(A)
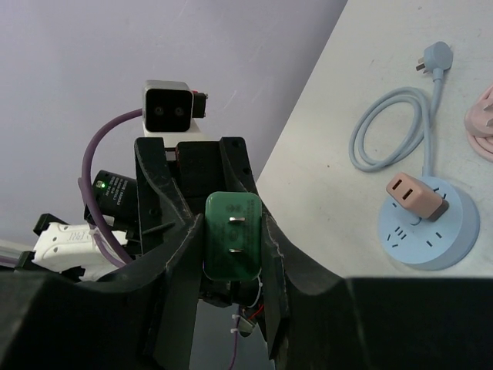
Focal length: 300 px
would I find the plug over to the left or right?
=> Right.
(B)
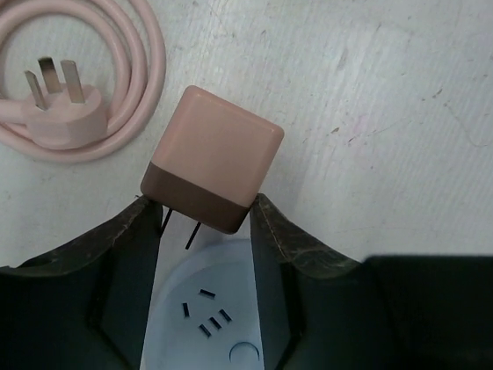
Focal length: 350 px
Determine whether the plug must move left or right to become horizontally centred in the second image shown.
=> Right.
